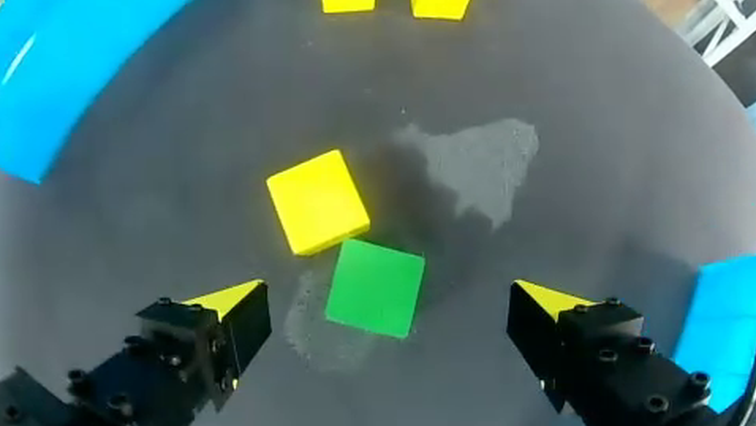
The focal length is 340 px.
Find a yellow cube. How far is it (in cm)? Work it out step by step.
Position in the image: (318, 205)
Edge pixels: (300, 165), (334, 244)
Size in pixels = sqrt((334 - 300)^2 + (244 - 165)^2) = 86 px
Physical size ≈ 3.0 cm
Distance = focal length * physical size / size in pixels = 340 * 3.0 / 86 = 11.9 cm
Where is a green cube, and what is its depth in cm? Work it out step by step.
Position in the image: (378, 279)
Edge pixels: (334, 278), (417, 299)
Size in pixels = sqrt((417 - 334)^2 + (299 - 278)^2) = 86 px
Physical size ≈ 2.8 cm
Distance = focal length * physical size / size in pixels = 340 * 2.8 / 86 = 11.1 cm
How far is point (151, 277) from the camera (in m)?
0.12
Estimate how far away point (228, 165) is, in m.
0.14
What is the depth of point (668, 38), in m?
0.21
